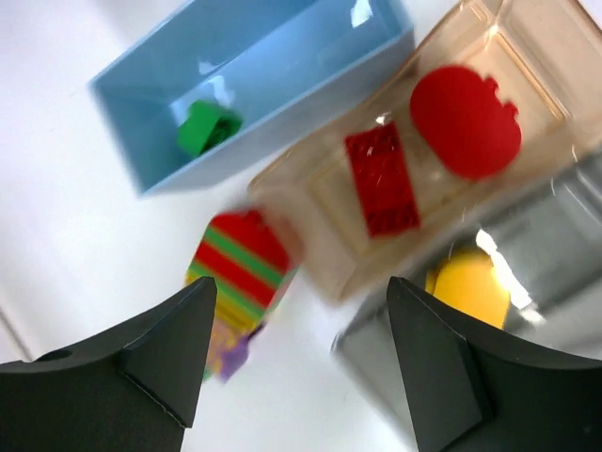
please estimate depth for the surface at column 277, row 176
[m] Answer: 0.25 meters
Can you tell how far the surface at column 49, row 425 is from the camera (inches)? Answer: 2 inches
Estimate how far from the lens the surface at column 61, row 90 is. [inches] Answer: 12 inches
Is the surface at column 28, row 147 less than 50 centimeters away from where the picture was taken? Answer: yep
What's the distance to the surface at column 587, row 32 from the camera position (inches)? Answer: 7 inches
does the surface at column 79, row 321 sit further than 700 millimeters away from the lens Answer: nope
